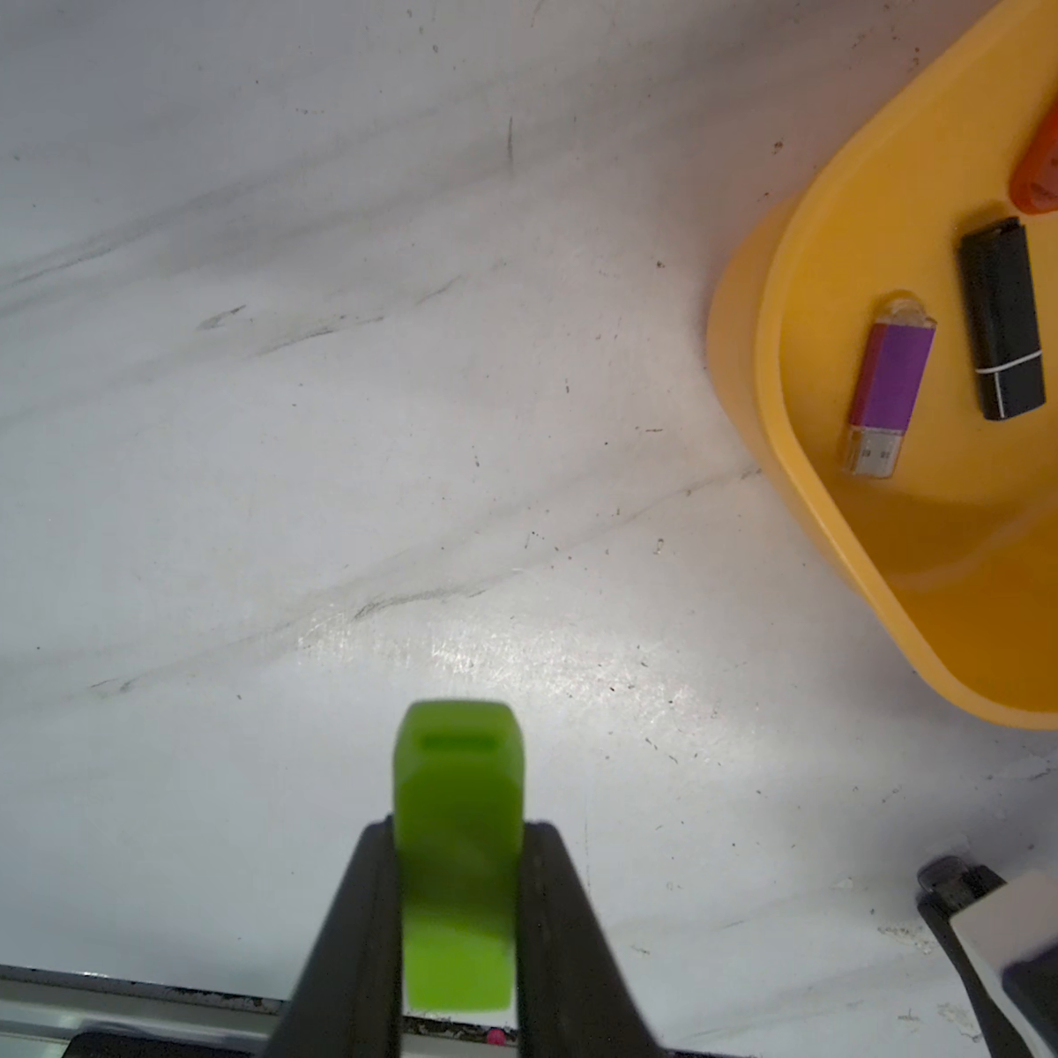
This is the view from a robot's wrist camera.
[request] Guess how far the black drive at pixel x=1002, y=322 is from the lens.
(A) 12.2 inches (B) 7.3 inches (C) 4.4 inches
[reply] (B) 7.3 inches
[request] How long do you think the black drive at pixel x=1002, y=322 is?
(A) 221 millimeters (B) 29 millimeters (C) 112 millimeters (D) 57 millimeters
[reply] (D) 57 millimeters
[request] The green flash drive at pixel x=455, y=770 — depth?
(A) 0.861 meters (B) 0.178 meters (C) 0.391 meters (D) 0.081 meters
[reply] (D) 0.081 meters
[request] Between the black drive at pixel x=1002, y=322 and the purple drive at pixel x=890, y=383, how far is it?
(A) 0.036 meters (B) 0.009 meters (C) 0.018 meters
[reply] (A) 0.036 meters
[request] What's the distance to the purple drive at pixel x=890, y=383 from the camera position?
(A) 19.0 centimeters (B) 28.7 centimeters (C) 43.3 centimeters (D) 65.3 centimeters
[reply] (A) 19.0 centimeters
